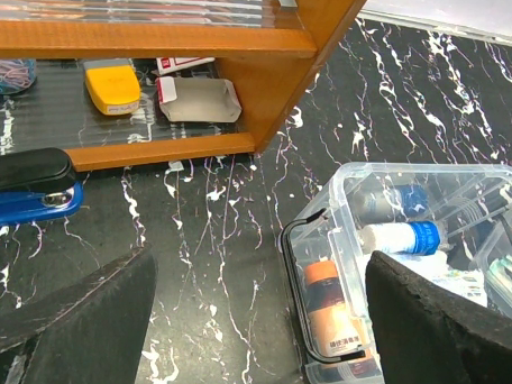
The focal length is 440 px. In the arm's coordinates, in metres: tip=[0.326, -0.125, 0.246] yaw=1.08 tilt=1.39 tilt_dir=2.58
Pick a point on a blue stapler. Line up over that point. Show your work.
Blue stapler: at (30, 185)
Where the gripper would land: (150, 365)
Offset right in the image ≈ -0.107 m
Offset up in the image ≈ 0.108 m
Image right, in the arm's axes = (cos(yaw), sin(yaw)) = (cos(1.08), sin(1.08)) = (0.471, 0.882)
Image up, in the arm's axes = (-sin(yaw), cos(yaw)) = (-0.882, 0.471)
Move = offset right × image right + offset up × image up = -0.107 × (0.471, 0.882) + 0.108 × (-0.882, 0.471) = (-0.146, -0.044) m
New position = tip + move = (0.326, -0.125) + (-0.146, -0.044) = (0.180, -0.169) m
Length of the move = √((-0.146)² + (-0.044)²) = 0.152 m
Lined up before moving (within 0.02 m)? 0.152 ≥ 0.02, so no
